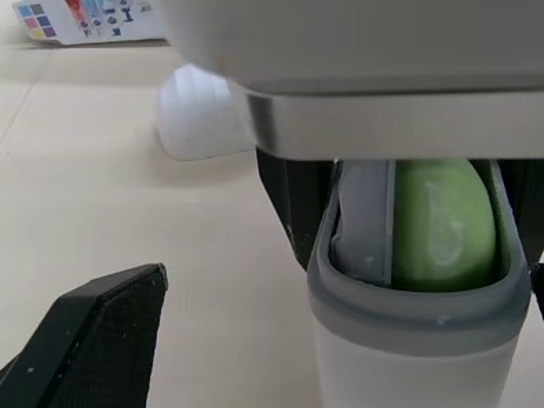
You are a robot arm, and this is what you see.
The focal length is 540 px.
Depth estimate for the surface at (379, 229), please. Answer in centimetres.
8cm.
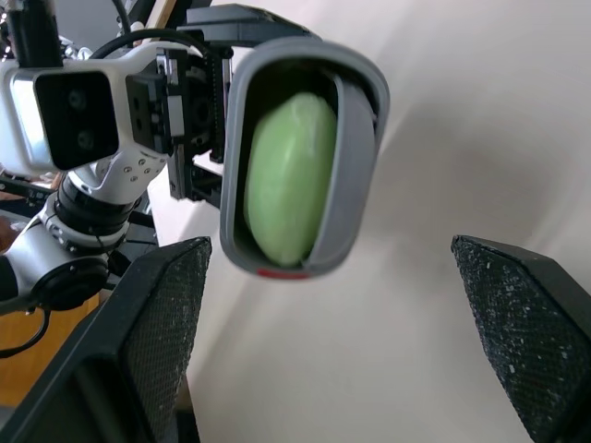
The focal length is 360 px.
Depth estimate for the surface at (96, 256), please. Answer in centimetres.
33cm.
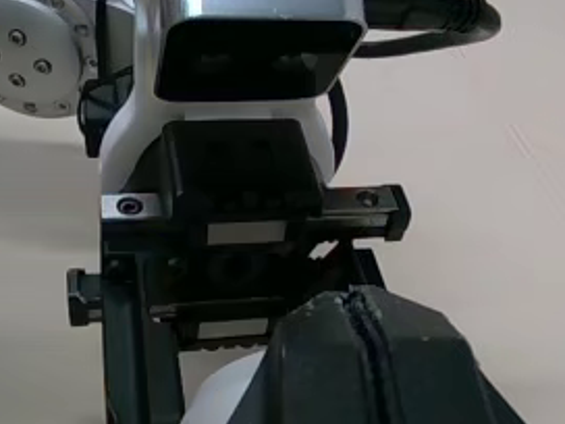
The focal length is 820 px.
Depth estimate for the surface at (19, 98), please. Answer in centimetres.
28cm.
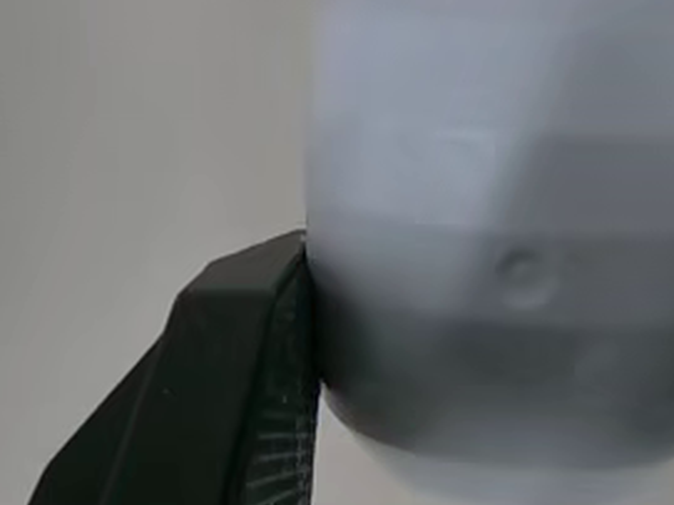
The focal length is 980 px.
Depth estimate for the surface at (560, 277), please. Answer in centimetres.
8cm.
